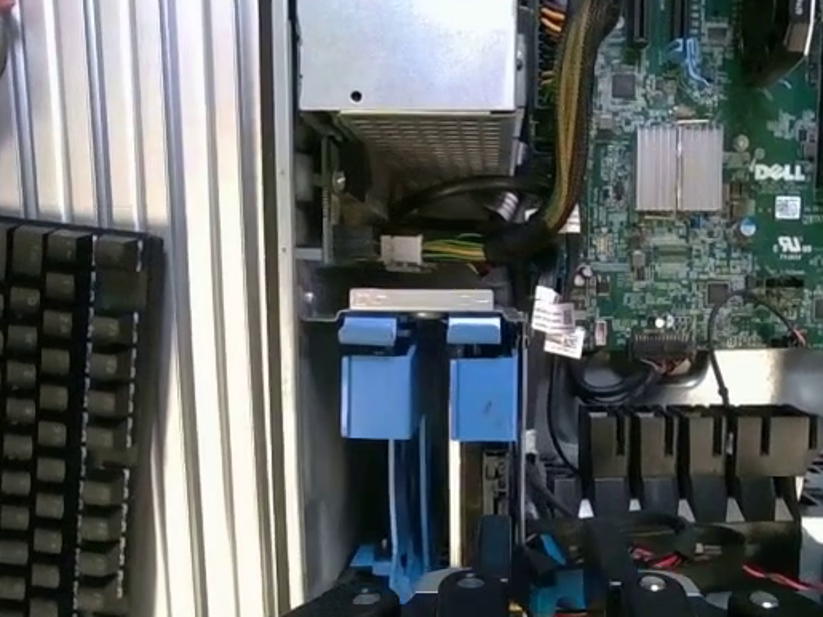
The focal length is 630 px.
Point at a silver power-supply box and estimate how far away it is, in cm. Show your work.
Pixel: (408, 47)
Endpoints: (299, 69), (523, 69)
Span in pixels = 523 − 299 = 224 px
Physical span ≈ 6.4 cm
Depth = focal length × physical span ÷ span in pixels = 630 × 6.4 ÷ 224 = 18.0 cm
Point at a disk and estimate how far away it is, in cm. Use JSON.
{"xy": [483, 400], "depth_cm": 19.8}
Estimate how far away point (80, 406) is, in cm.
32.3
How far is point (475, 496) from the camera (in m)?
0.208
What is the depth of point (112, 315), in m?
0.319
